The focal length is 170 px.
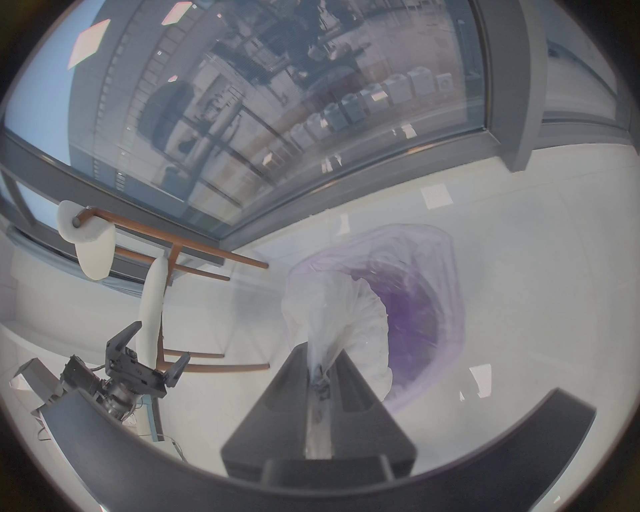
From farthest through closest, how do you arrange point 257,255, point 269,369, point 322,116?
point 257,255, point 269,369, point 322,116

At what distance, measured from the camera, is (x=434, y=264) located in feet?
1.302

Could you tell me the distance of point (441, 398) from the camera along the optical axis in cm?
28.7

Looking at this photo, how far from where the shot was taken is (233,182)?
69.4 cm

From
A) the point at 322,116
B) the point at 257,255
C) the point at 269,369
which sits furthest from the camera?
the point at 257,255

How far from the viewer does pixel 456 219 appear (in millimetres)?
399

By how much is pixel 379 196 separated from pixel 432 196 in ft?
0.572

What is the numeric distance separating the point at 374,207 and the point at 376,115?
0.299 metres

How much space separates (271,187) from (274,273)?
0.391m

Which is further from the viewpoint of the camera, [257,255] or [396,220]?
[257,255]

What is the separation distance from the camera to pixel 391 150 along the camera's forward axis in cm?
51.6

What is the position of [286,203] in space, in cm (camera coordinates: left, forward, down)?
(14.9, 75.2, -23.5)

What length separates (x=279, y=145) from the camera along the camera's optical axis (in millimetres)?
540

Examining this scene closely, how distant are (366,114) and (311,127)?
17.6 cm

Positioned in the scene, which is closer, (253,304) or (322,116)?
(322,116)

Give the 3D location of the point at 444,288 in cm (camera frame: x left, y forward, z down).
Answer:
(-31.0, 37.2, 8.0)

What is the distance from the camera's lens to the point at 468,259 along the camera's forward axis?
0.358 metres

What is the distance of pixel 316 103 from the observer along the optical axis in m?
0.400

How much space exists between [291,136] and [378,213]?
388 millimetres

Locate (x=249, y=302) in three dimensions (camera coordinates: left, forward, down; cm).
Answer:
(33.2, 77.2, 21.9)

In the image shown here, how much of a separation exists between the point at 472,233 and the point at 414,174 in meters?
0.268

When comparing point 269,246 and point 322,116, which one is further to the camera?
point 269,246

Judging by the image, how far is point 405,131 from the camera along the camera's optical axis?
471 mm
